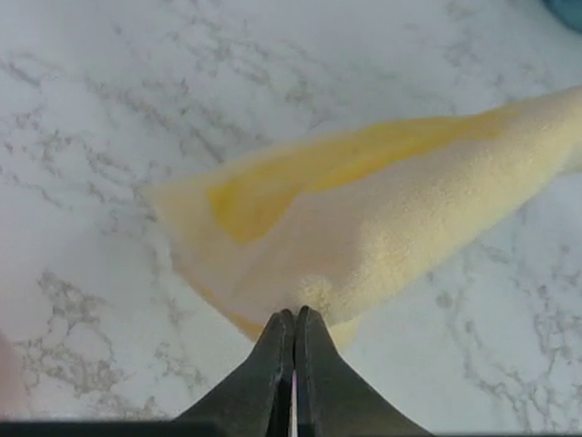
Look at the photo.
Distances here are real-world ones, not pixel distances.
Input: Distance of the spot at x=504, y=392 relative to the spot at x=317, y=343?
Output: About 38.8 cm
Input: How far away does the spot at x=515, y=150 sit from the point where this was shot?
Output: About 17.1 cm
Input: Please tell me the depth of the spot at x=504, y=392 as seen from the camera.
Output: About 44.7 cm
